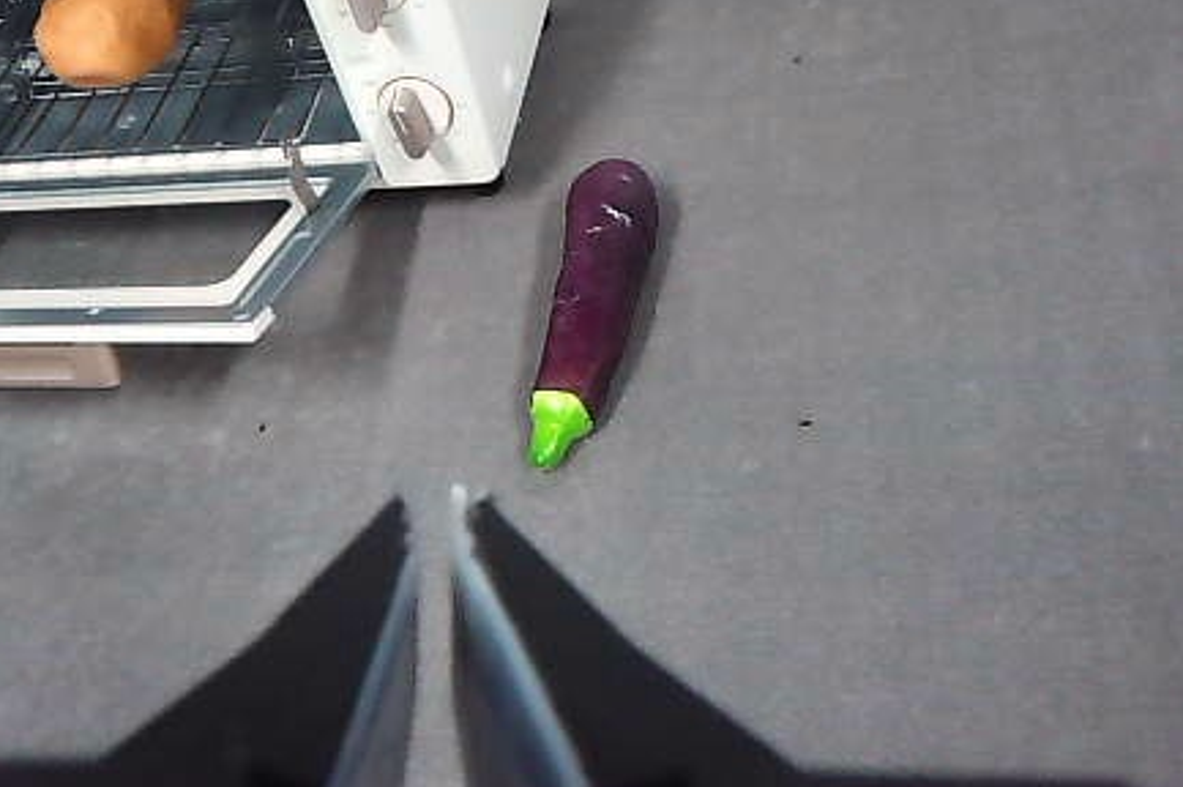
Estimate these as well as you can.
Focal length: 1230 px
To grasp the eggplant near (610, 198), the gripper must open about 3.6 cm.
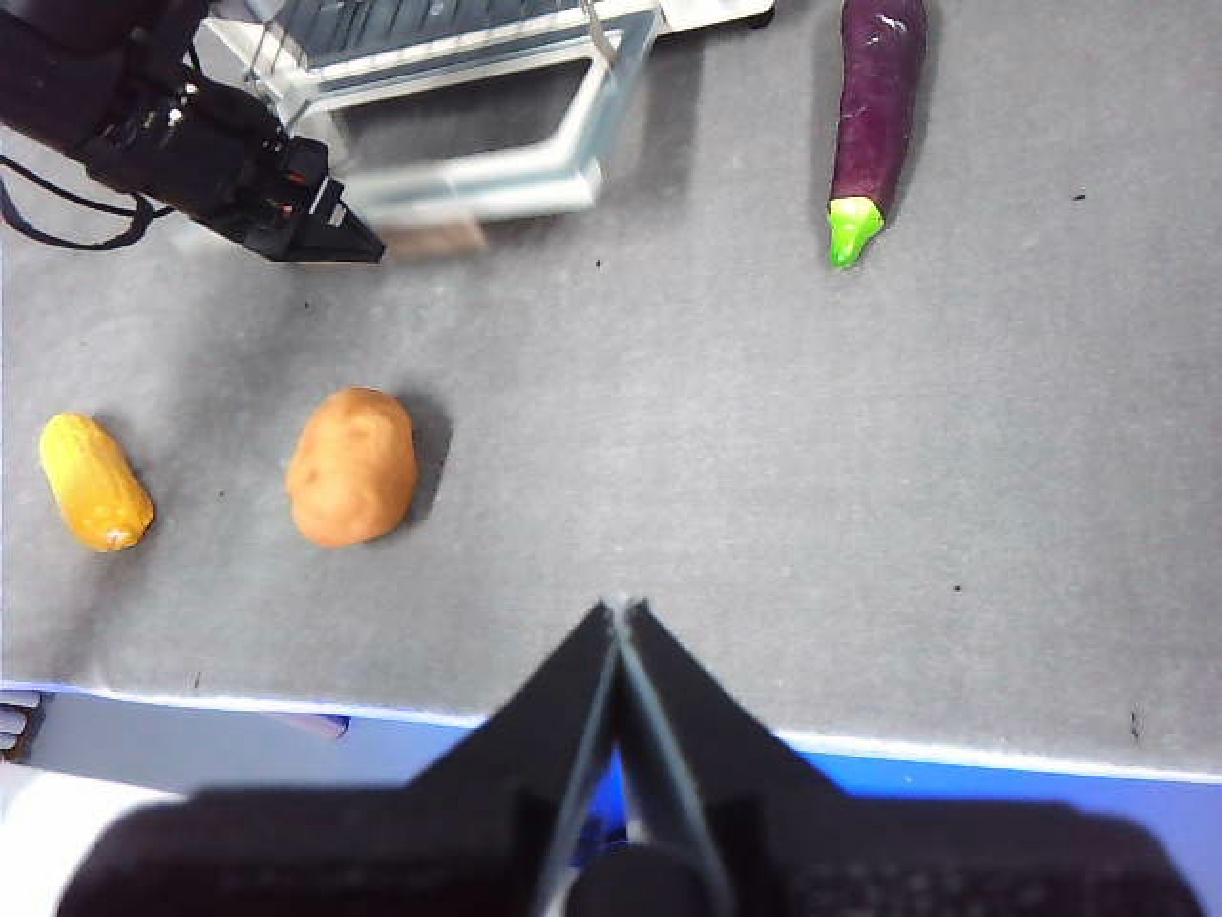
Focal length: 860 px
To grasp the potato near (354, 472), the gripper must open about 6.5 cm.
